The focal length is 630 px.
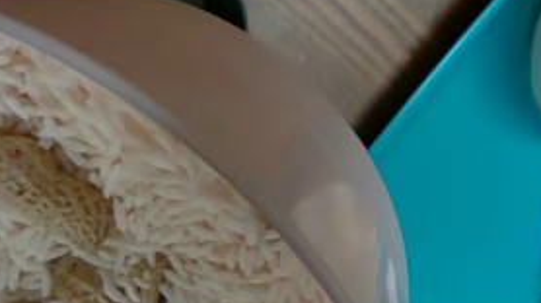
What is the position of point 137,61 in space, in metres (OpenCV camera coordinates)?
(-0.016, -0.011, 0.082)

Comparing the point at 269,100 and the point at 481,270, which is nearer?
the point at 269,100

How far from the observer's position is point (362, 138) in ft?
0.931

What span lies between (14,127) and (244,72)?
0.162 ft

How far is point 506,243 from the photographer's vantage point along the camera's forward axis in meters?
0.321

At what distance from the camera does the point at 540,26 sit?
0.260m

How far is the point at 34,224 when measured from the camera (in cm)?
13.3

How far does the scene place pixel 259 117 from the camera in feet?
0.301

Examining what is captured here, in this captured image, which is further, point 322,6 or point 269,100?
point 322,6

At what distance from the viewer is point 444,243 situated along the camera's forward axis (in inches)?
12.33

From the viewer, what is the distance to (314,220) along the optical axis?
0.261 ft

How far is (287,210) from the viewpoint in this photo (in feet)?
0.246

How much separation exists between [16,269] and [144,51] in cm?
6.9

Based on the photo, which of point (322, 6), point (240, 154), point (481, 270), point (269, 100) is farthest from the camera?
point (481, 270)

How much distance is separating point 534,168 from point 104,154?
9.40 inches

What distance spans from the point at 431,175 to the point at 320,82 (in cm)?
7.3

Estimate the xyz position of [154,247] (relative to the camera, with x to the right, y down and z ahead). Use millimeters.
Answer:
(-23, 20, 137)

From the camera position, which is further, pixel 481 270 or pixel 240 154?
pixel 481 270

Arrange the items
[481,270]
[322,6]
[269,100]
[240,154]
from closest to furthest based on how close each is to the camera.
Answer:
1. [240,154]
2. [269,100]
3. [322,6]
4. [481,270]

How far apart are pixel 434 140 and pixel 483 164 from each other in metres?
0.032

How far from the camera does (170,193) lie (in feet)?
0.434

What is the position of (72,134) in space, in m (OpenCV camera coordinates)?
(-0.036, -0.003, 0.129)

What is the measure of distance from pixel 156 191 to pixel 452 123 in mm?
186
